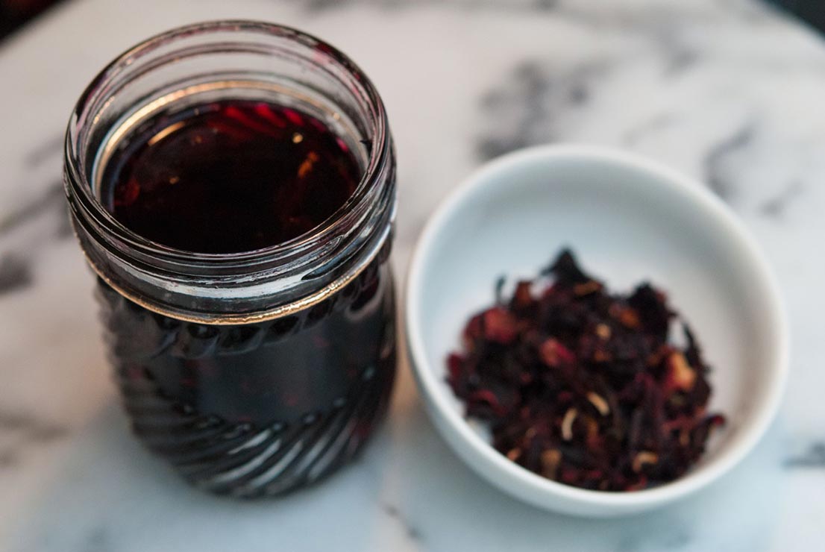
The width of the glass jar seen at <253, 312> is 0.064 metres.
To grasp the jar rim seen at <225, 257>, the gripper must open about 0.064 metres.
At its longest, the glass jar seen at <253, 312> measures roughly 0.103 metres.
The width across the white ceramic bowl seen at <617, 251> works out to 0.094 metres.
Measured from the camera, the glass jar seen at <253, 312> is 0.279 metres away.
